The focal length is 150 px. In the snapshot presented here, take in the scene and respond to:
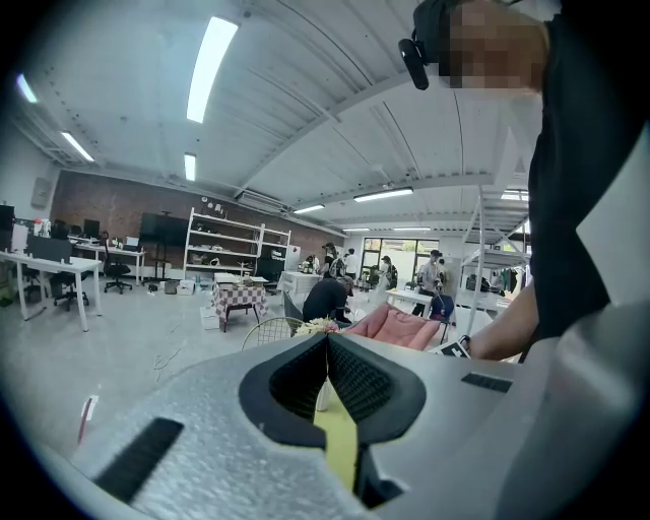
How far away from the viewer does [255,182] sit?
3.505 metres

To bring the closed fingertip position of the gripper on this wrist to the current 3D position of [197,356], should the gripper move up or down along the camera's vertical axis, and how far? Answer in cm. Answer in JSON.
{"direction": "down", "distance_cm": 104.7}

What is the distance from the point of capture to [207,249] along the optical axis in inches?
135.83

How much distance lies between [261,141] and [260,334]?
3044 millimetres

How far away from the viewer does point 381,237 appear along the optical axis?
4650 millimetres

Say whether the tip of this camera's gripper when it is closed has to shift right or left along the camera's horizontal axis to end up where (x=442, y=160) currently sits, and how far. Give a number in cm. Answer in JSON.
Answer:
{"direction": "right", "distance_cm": 180.8}

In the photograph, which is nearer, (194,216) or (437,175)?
(437,175)

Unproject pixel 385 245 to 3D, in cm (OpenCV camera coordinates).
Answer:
(187.6, -38.5, 462.1)

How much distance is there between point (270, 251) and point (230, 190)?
2.274 metres

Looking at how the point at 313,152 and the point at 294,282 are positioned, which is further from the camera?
the point at 294,282

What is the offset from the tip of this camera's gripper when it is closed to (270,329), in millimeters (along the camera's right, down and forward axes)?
(-932, 1162, 2251)

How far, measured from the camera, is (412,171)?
2275 mm

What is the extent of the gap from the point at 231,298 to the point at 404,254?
14.881 feet

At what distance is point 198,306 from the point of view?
2.411 metres

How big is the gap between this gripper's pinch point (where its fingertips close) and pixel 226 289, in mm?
2184

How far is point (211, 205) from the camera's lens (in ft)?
11.113

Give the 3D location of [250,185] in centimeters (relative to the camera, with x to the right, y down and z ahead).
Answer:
(-203.6, -195.8, 368.9)

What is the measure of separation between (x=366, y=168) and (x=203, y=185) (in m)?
4.227

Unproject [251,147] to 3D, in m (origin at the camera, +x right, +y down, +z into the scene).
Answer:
(-1.267, -1.878, 2.140)

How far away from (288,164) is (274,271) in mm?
3028

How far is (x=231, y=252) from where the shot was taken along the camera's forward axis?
3.834m

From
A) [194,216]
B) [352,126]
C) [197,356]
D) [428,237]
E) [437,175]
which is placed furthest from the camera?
[428,237]

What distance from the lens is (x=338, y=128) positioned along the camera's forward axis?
1.669 metres

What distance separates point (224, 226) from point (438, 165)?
5.222 metres

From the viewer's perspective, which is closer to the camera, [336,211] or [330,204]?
[330,204]

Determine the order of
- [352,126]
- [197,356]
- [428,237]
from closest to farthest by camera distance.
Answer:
1. [197,356]
2. [352,126]
3. [428,237]

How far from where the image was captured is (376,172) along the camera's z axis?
2.576m
